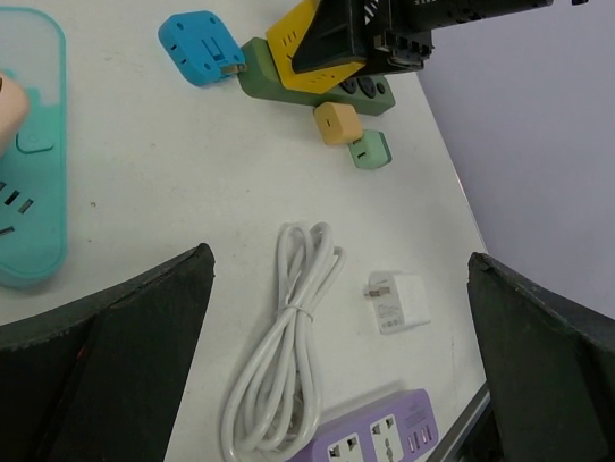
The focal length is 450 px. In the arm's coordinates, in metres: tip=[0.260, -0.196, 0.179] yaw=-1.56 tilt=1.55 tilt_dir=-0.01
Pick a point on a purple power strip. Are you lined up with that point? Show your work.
Purple power strip: at (372, 443)
Going straight down, the gripper lands at: (107, 362)
Gap right in the picture ≈ 0.193 m
Gap up in the picture ≈ -0.014 m
Picture right, in the arm's axes = (cos(yaw), sin(yaw)) = (cos(-1.56), sin(-1.56)) = (0.011, -1.000)
Picture up, in the arm's axes = (-sin(yaw), cos(yaw)) = (1.000, 0.011)
Move = gap right · picture right + gap up · picture up = 0.193 · (0.011, -1.000) + (-0.014) · (1.000, 0.011) = (-0.012, -0.193) m
Target = tip + move = (0.260, -0.196) + (-0.012, -0.193) = (0.248, -0.389) m
Length of the move = √((-0.012)² + (-0.193)²) = 0.193 m
Lined up (within 0.02 m)? 0.193 ≥ 0.02, so no
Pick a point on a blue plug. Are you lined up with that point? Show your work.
Blue plug: at (195, 40)
Going straight down, the gripper lands at: (107, 362)
Gap right in the picture ≈ -0.029 m (measured in the arm's xy plane; from this camera angle, the point appears right of the landing spot)
Gap up in the picture ≈ 0.244 m
Picture right, in the arm's axes = (cos(yaw), sin(yaw)) = (cos(-1.56), sin(-1.56)) = (0.011, -1.000)
Picture up, in the arm's axes = (-sin(yaw), cos(yaw)) = (1.000, 0.011)
Move = gap right · picture right + gap up · picture up = -0.029 · (0.011, -1.000) + 0.244 · (1.000, 0.011) = (0.244, 0.032) m
Target = tip + move = (0.260, -0.196) + (0.244, 0.032) = (0.504, -0.164) m
Length of the move = √(0.244² + 0.032²) = 0.246 m
Lined up (within 0.02 m)? 0.246 ≥ 0.02, so no
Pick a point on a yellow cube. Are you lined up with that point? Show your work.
Yellow cube: at (337, 119)
Going straight down, the gripper lands at: (107, 362)
Gap right in the picture ≈ 0.128 m
Gap up in the picture ≈ 0.281 m
Picture right, in the arm's axes = (cos(yaw), sin(yaw)) = (cos(-1.56), sin(-1.56)) = (0.011, -1.000)
Picture up, in the arm's axes = (-sin(yaw), cos(yaw)) = (1.000, 0.011)
Move = gap right · picture right + gap up · picture up = 0.128 · (0.011, -1.000) + 0.281 · (1.000, 0.011) = (0.282, -0.125) m
Target = tip + move = (0.260, -0.196) + (0.282, -0.125) = (0.542, -0.321) m
Length of the move = √(0.282² + (-0.125)²) = 0.308 m
Lined up (within 0.02 m)? 0.308 ≥ 0.02, so no
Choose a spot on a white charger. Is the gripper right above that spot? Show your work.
White charger: at (397, 295)
Going straight down, the gripper lands at: (107, 362)
Gap right in the picture ≈ 0.227 m
Gap up in the picture ≈ 0.119 m
Picture right, in the arm's axes = (cos(yaw), sin(yaw)) = (cos(-1.56), sin(-1.56)) = (0.011, -1.000)
Picture up, in the arm's axes = (-sin(yaw), cos(yaw)) = (1.000, 0.011)
Move = gap right · picture right + gap up · picture up = 0.227 · (0.011, -1.000) + 0.119 · (1.000, 0.011) = (0.121, -0.226) m
Target = tip + move = (0.260, -0.196) + (0.121, -0.226) = (0.381, -0.422) m
Length of the move = √(0.121² + (-0.226)²) = 0.256 m
Lined up (within 0.02 m)? 0.256 ≥ 0.02, so no
